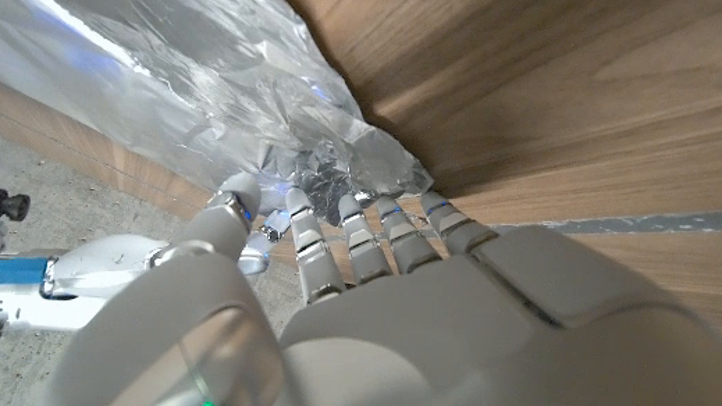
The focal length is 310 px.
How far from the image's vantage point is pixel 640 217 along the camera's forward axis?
0.170 m

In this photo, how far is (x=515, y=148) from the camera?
148 millimetres

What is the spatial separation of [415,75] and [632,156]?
0.301ft

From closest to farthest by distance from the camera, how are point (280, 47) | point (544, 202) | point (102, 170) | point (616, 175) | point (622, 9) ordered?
point (622, 9) < point (280, 47) < point (616, 175) < point (544, 202) < point (102, 170)

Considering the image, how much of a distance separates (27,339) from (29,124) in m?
0.399

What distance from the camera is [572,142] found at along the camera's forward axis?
5.34 inches

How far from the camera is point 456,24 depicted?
10.3cm

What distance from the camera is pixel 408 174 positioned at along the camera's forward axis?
159 millimetres

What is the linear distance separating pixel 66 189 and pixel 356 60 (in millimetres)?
760

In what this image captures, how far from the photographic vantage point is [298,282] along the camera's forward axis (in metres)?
0.883

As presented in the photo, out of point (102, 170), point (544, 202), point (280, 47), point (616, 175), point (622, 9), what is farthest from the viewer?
point (102, 170)

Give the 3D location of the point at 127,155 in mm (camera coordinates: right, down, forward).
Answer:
(-293, -55, 363)

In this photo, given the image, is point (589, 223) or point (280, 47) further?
point (589, 223)

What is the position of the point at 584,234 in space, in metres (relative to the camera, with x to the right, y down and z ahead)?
(0.135, 0.017, 0.201)

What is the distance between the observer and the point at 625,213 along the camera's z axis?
0.559 feet

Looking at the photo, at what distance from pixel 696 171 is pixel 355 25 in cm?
14.2

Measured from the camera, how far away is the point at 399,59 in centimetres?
12.1

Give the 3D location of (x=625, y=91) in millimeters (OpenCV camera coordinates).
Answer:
(86, -34, 109)

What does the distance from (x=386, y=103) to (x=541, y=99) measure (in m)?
0.061

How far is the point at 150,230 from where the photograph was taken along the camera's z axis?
67.1 cm

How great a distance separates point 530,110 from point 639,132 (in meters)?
0.037

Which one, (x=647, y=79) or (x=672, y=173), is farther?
(x=672, y=173)
